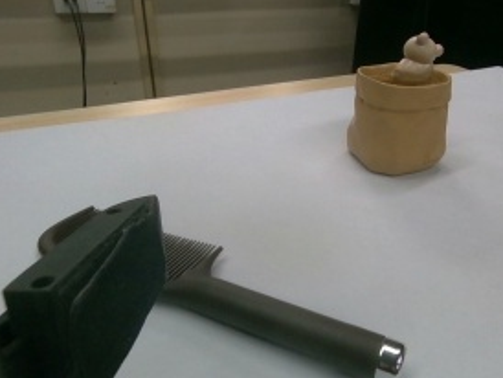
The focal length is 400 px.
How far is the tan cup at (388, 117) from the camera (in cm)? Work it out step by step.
Real span ≈ 7.3 cm
Edges: (355, 114), (444, 124)
Apparent span = √((444 − 355)² + (124 − 114)²) = 90 px
Depth = focal length × real span ÷ apparent span = 400 × 7.3 ÷ 90 = 32.4 cm
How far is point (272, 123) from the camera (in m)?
0.408
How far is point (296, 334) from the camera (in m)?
0.178
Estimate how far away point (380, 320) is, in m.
0.210
